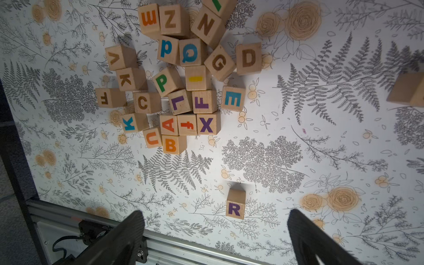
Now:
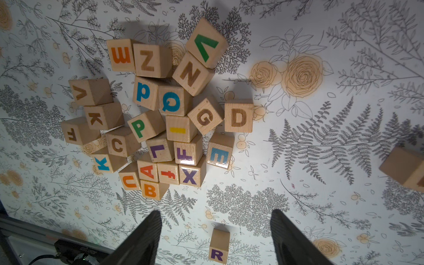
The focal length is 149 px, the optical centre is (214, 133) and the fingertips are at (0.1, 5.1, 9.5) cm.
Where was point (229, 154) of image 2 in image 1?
[241, 98]
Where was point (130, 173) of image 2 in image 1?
[153, 129]
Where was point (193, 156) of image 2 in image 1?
[210, 103]
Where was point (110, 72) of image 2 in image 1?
[137, 43]
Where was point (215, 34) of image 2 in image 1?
out of view
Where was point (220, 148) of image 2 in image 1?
[233, 91]
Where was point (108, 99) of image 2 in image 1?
[135, 66]
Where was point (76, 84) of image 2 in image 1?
[111, 50]
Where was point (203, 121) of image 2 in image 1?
[217, 66]
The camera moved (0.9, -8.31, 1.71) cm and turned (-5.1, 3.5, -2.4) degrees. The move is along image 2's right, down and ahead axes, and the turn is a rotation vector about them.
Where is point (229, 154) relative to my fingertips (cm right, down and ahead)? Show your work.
Same point in image 1: (241, 98)
Lens distortion: small
Without the rotation = (241, 98) rotated by (5.1, -3.5, 2.4) degrees = (234, 85)
Disparity in y = 85 - 154 = -69 px
Pixels from centre = 85 - 133 = -48 px
Depth = (focal length * move down - pixels from centre * move ahead) / disparity = (149 * (-8.31) - (-48) * 1.71) / (-69) = (-1238.19 - (-82.08)) / (-69) = -1156.11 / (-69) = 16.8 cm
Right of the camera ≈ 1.7 cm
Down from the camera ≈ 2.2 cm
Offset = (right, down, depth) - fingertips = (1.7, 2.2, 16.8) - (0.1, 5.1, 9.5) = (1.6, -2.9, 7.3) cm
Would the fingertips close on that exact spot? no
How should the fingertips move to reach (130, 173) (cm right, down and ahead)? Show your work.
Same point in image 1: (153, 129)
Lens distortion: small
Without the rotation = (153, 129) rotated by (5.1, -3.5, 2.4) degrees = (142, 113)
Disparity in y = 113 - 173 = -60 px
Pixels from centre = 113 - 133 = -20 px
Depth = (focal length * move down - pixels from centre * move ahead) / disparity = (149 * (-8.31) - (-20) * 1.71) / (-60) = (-1238.19 - (-34.2)) / (-60) = -1203.99 / (-60) = 20.1 cm
Right of the camera ≈ -11.3 cm
Down from the camera ≈ 5.1 cm
Offset = (right, down, depth) - fingertips = (-11.3, 5.1, 20.1) - (0.1, 5.1, 9.5) = (-11.4, 0.0, 10.6) cm
Would the fingertips close on that exact spot? no
